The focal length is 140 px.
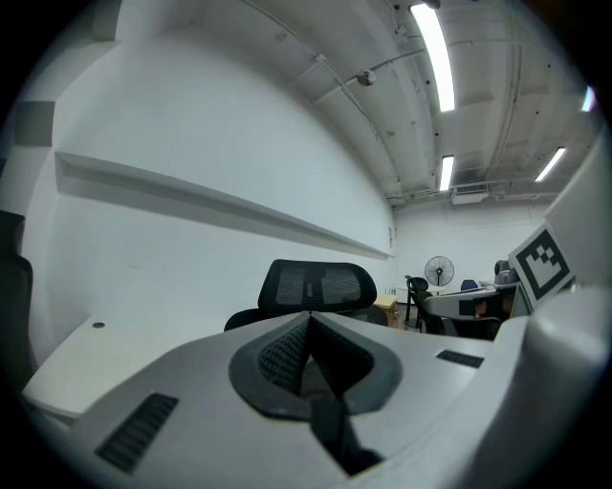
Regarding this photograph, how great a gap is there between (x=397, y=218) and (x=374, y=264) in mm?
2446

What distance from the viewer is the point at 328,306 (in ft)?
1.352

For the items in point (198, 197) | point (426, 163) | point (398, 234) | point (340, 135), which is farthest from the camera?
point (398, 234)

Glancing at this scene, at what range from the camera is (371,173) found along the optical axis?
2743 mm

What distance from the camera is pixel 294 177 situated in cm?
107.1

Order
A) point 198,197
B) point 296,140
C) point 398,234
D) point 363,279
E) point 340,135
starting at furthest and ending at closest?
point 398,234, point 340,135, point 296,140, point 198,197, point 363,279

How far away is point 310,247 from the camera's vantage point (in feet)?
4.432

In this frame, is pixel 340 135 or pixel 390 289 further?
pixel 390 289

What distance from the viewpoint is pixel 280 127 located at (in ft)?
3.239

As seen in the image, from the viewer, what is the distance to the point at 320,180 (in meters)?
1.340

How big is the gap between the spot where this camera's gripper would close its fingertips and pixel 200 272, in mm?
820

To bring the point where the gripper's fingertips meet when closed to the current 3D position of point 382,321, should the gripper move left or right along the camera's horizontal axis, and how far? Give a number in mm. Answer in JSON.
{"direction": "right", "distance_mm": 263}

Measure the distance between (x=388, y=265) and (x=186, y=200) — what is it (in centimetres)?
418.5

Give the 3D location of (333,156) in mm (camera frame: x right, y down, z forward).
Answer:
(321, -1053, 1574)

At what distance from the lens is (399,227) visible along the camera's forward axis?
4.084 m

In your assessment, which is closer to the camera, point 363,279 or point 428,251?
point 363,279

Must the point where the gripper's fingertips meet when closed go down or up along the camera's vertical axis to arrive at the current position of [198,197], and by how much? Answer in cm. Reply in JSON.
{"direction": "up", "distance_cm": 31.1}

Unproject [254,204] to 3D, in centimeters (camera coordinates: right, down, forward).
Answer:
(-31.6, -23.4, 83.7)

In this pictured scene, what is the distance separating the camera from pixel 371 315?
17.75 inches

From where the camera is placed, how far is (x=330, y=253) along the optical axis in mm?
1594

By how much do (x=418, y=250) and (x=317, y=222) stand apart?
404.2 centimetres

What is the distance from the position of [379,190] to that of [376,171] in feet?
1.837

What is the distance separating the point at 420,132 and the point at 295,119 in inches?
86.80

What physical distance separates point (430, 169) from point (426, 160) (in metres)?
0.358

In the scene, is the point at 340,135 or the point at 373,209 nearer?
the point at 340,135

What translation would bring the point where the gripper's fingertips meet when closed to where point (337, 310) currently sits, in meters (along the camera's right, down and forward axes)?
(0.085, 0.155, 0.303)

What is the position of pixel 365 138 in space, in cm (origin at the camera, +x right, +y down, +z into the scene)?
(93.9, -165.9, 190.5)
